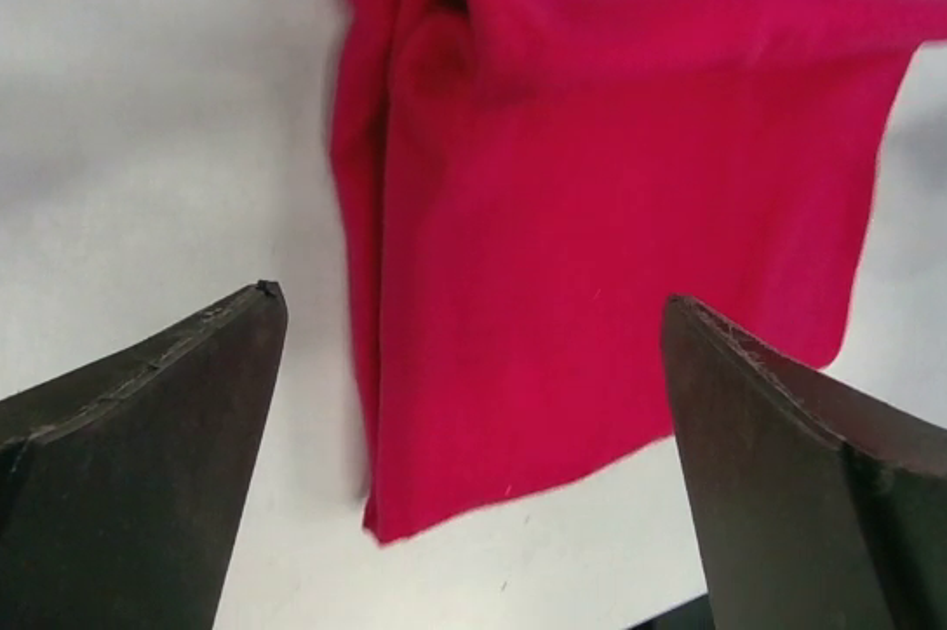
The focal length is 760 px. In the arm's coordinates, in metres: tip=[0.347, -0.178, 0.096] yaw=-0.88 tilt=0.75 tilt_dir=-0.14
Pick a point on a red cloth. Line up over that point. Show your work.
Red cloth: at (582, 173)
Spot straight below the gripper: (309, 181)
Error right in the image: about 0.089 m
Error up in the image: about -0.010 m
Image right, in the arm's axes = (cos(yaw), sin(yaw)) = (cos(-0.88), sin(-0.88)) = (0.637, -0.771)
Image up, in the arm's axes = (-sin(yaw), cos(yaw)) = (0.771, 0.637)
Move = error right * image right + error up * image up = 0.089 * (0.637, -0.771) + (-0.010) * (0.771, 0.637) = (0.049, -0.075) m
New position = tip + move = (0.347, -0.178) + (0.049, -0.075) = (0.396, -0.253) m
Distance to move = sqrt(0.049^2 + (-0.075)^2) = 0.090 m
Lined up before the move (within 0.02 m)? 0.090 >= 0.02, so no
